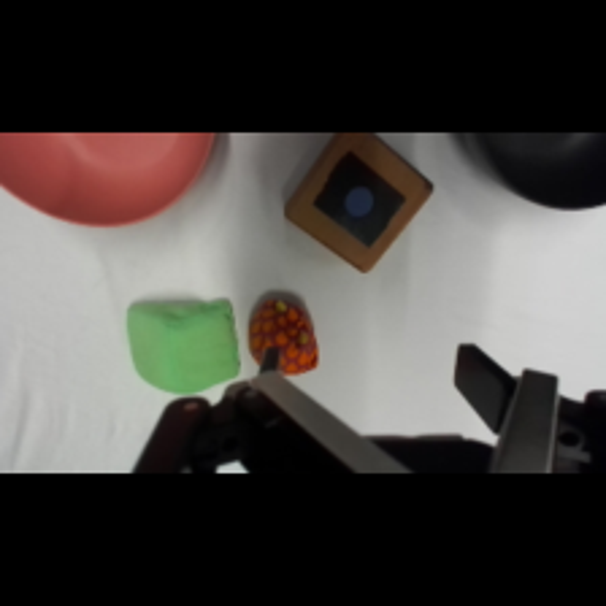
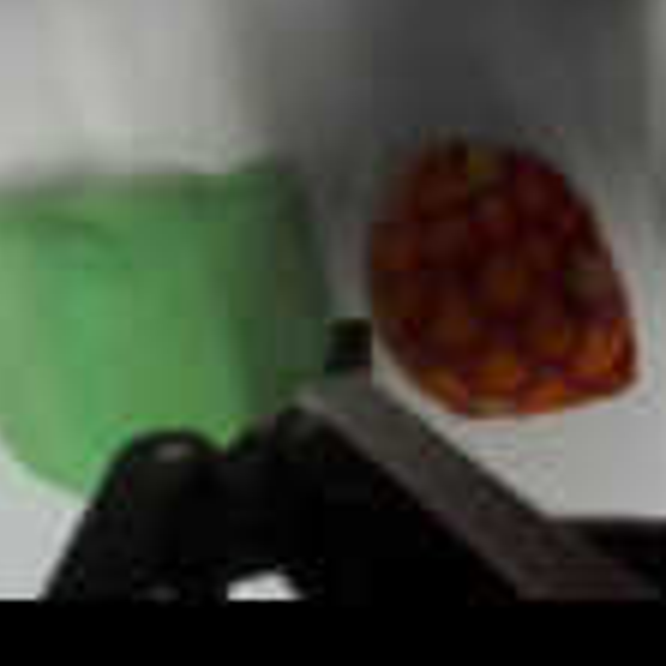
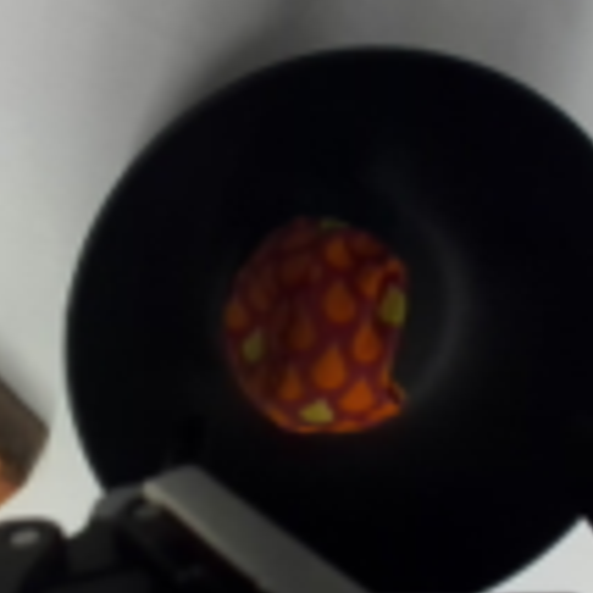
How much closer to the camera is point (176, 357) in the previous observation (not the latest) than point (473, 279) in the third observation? 6.4 cm
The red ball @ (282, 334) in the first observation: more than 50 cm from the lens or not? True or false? false
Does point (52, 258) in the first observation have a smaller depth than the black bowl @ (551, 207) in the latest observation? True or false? false
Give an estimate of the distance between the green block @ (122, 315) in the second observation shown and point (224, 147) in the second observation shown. 5.3 cm
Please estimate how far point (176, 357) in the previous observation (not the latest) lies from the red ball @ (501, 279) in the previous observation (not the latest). 8.2 cm
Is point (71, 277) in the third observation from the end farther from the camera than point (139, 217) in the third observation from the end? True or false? true
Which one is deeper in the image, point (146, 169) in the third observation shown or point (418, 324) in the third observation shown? point (418, 324) in the third observation shown
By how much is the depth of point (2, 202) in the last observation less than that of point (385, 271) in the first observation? 8.7 cm
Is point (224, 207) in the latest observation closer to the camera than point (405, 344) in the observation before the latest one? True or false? false
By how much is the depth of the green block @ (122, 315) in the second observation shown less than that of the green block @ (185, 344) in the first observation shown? 11.5 cm
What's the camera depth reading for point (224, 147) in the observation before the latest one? 19.7 cm
